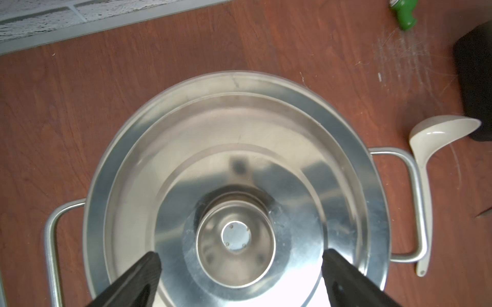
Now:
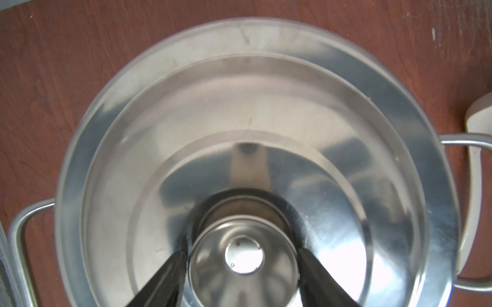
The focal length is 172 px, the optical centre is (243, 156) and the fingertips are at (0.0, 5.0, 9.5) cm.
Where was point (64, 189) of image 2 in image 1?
[94, 190]
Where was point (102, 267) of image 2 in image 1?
[123, 251]
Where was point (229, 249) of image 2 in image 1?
[225, 231]
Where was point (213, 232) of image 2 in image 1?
[213, 214]
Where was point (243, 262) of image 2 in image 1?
[235, 241]
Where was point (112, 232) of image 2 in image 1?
[134, 221]
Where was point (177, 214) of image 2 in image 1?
[187, 206]
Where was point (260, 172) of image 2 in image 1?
[248, 173]
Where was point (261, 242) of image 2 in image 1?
[249, 225]
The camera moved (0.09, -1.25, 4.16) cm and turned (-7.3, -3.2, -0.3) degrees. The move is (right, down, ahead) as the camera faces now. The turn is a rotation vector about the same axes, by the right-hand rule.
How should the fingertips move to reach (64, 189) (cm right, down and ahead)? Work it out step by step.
Match in image 1: (94, 190)
Lens distortion: small
Corrected for the turn = (94, 190) rotated by (7.3, 3.2, 0.3) degrees = (112, 166)
Parallax in x = 112 - 64 = 48 px
Pixels from centre = 112 - 243 = -131 px
Depth = (focal length * move right - pixels from centre * move ahead) / parallax = (172 * 0.09 - (-131) * 4.16) / 48 = (15.48 - (-544.96)) / 48 = 560.44 / 48 = 11.7 cm
Right of the camera ~ -12.1 cm
Down from the camera ~ 2.1 cm
From the fingertips = (right, down, depth) - fingertips = (-12.1, 2.1, 11.7) - (0.0, 5.0, 9.5) = (-12.1, -2.9, 2.2) cm
Between the fingers? no
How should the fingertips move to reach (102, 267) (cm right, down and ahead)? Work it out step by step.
Match in image 1: (123, 251)
Lens distortion: small
Corrected for the turn = (123, 251) rotated by (7.3, 3.2, 0.3) degrees = (143, 221)
Parallax in y = 221 - 267 = -46 px
Pixels from centre = 221 - 156 = 65 px
Depth = (focal length * move down - pixels from centre * move ahead) / parallax = (172 * (-1.25) - 65 * 4.16) / (-46) = (-215 - 270.4) / (-46) = -485.4 / (-46) = 10.6 cm
Right of the camera ~ -8.7 cm
Down from the camera ~ 6.5 cm
From the fingertips = (right, down, depth) - fingertips = (-8.7, 6.5, 10.6) - (0.0, 5.0, 9.5) = (-8.7, 1.5, 1.1) cm
Between the fingers? no
